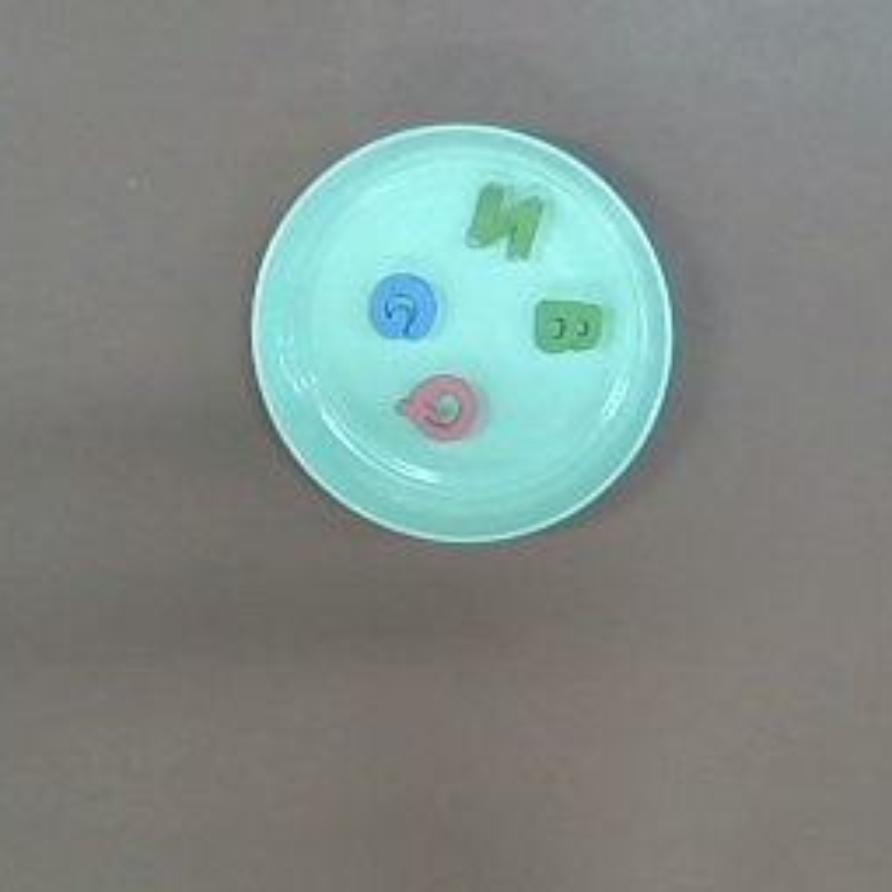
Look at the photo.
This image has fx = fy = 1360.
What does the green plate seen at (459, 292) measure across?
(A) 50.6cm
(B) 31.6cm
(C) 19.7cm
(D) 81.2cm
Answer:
C
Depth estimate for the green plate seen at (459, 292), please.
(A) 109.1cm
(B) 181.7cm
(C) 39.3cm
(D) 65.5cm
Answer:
D
